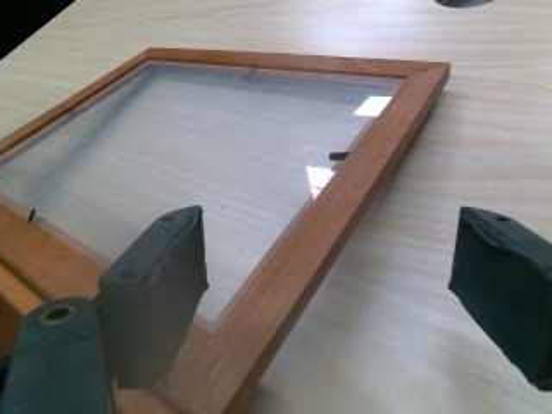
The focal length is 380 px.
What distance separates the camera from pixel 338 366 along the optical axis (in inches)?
5.57

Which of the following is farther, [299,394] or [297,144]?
[297,144]

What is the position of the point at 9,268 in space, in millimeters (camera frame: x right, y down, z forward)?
(-113, 26, 164)

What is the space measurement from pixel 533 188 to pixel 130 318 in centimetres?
16.4

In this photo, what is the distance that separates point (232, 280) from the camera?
181 millimetres

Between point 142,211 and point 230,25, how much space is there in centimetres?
20.5

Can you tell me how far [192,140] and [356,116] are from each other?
112 mm

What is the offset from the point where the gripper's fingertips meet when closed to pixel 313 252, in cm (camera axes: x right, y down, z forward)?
(-0.2, 0.9, 1.6)

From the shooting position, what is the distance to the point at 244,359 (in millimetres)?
96

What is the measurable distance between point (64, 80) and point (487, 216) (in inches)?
17.05

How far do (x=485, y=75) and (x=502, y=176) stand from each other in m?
0.073

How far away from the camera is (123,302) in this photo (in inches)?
2.67

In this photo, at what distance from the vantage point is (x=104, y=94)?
0.344m

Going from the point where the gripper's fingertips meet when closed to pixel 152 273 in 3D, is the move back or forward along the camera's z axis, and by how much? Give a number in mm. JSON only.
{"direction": "back", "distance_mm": 41}

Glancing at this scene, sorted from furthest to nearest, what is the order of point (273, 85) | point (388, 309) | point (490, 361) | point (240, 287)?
point (273, 85) > point (240, 287) > point (388, 309) > point (490, 361)

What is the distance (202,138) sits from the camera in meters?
0.256

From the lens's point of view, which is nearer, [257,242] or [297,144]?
[257,242]

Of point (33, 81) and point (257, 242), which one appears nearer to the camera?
point (257, 242)

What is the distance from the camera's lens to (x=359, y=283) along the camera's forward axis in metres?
0.158

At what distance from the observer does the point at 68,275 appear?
14.5 centimetres

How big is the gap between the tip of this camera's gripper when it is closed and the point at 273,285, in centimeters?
2.5

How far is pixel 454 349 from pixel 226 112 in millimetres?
203

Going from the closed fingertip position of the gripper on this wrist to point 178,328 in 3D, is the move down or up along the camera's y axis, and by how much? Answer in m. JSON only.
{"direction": "down", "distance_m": 0.021}

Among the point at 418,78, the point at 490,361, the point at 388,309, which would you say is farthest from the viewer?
the point at 418,78

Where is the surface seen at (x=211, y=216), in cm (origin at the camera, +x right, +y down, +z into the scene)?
(-3.6, 0.5, 21.1)

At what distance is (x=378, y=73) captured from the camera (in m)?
0.224

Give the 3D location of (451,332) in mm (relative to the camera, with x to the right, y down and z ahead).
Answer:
(65, 46, 135)
